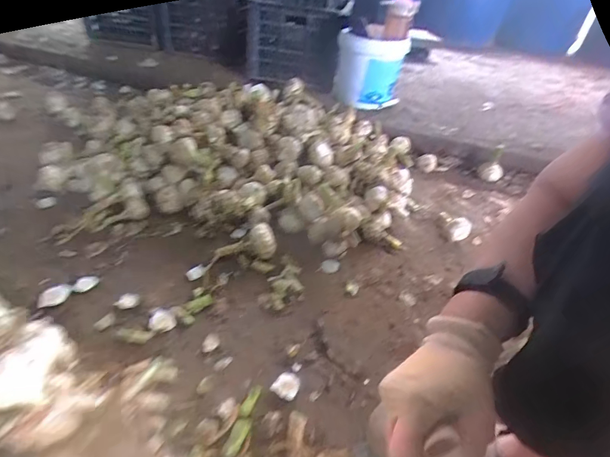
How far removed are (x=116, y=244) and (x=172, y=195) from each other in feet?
0.526

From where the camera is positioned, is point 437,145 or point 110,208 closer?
point 110,208

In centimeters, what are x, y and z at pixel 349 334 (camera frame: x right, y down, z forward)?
(7.5, 18.0, 60.4)

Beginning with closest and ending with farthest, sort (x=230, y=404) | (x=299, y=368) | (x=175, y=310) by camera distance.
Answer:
(x=230, y=404) → (x=299, y=368) → (x=175, y=310)

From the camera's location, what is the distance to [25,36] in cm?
137.3

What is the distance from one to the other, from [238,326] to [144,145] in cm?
52.3

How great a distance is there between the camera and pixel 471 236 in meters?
0.858

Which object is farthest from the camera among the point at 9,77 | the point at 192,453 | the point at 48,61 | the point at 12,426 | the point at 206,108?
the point at 48,61

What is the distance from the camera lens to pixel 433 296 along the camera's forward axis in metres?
0.683

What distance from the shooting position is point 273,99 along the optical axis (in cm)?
117.3

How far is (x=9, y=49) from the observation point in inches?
55.08

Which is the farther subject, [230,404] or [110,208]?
[110,208]

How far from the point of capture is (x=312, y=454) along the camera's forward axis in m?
0.445

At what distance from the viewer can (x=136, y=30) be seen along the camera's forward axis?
55.67 inches

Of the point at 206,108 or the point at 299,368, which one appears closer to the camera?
the point at 299,368

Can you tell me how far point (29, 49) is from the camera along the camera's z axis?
4.586ft

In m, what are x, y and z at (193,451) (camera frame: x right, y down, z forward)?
(-0.136, 0.271, 0.434)

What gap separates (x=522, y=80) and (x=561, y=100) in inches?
11.14

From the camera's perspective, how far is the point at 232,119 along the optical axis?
3.403ft

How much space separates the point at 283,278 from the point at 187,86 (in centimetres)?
84.6

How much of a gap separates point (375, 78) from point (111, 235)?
88.2cm

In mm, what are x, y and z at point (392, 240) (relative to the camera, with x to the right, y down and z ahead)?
(199, 28, 812)

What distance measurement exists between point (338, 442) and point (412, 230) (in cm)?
52.3
